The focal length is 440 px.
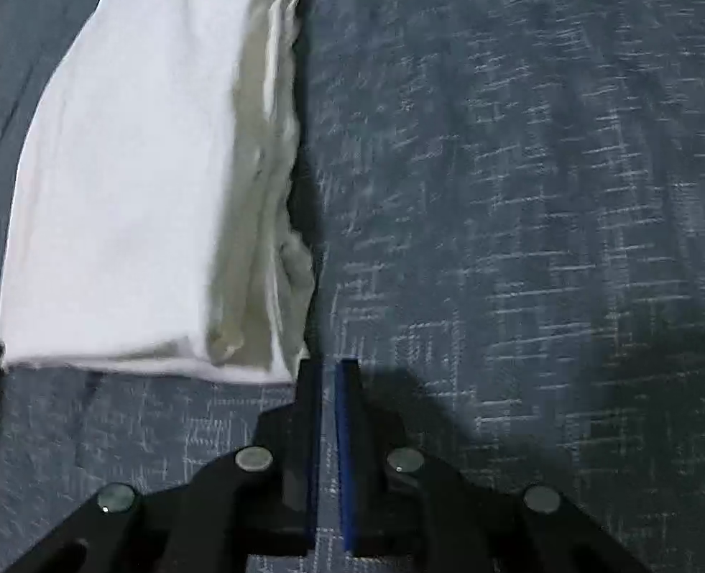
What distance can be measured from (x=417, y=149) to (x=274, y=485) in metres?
0.129

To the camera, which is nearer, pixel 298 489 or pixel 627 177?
pixel 298 489

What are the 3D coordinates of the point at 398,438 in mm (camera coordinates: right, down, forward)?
(10, 33, 93)

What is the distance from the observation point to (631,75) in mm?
132

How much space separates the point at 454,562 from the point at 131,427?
0.539 feet

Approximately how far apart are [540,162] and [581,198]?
0.065 feet

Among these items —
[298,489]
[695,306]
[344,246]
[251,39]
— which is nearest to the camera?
[298,489]

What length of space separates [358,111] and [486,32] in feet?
0.227

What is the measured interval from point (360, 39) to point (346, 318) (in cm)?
13.5

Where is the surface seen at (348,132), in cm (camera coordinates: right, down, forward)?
(-0.1, -6.4, 17.6)

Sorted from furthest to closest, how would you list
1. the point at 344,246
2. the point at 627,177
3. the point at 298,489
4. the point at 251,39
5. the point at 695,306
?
the point at 251,39, the point at 344,246, the point at 627,177, the point at 695,306, the point at 298,489

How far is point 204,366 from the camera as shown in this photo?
0.505 ft

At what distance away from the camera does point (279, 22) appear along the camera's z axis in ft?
0.636

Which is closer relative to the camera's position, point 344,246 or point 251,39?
point 344,246

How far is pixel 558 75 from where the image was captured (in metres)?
0.146

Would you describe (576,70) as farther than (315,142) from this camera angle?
No

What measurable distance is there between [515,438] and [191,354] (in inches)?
4.41

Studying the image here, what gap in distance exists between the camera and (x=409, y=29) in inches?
7.10

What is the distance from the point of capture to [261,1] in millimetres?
196

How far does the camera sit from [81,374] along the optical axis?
195 mm

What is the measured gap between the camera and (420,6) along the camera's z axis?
18.2 cm

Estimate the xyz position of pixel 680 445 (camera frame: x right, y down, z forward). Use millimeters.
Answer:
(93, 46, 94)

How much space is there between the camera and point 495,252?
13.8 centimetres
